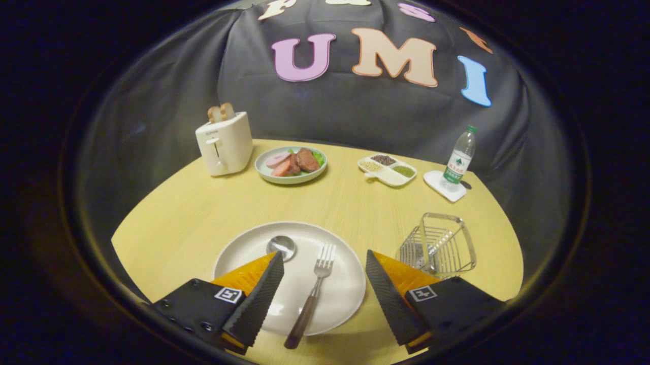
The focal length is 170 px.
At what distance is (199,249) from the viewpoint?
223 millimetres

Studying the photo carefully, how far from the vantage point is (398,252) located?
0.830 feet

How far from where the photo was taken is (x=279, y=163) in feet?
1.519

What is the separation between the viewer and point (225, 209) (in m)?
0.319

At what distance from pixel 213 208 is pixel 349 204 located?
0.313 metres

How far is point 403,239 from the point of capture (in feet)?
0.910

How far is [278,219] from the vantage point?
0.310 m

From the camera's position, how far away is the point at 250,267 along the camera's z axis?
105 mm

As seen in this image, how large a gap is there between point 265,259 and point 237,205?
26.1 centimetres

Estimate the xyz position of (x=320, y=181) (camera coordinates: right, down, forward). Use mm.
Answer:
(-21, -24, 430)

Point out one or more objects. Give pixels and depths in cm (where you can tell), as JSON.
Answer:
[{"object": "small white coaster", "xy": [444, 187], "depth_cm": 41.8}, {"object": "pale wooden table", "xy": [177, 218]}, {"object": "white plate", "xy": [345, 294], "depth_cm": 18.1}]

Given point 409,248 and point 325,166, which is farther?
point 325,166

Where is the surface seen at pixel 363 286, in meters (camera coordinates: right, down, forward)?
(0.047, 0.147, 0.179)

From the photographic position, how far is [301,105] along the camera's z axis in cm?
62.5

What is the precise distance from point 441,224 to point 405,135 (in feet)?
1.549

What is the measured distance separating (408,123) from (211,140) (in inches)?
27.45

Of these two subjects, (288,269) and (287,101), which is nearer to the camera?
(288,269)
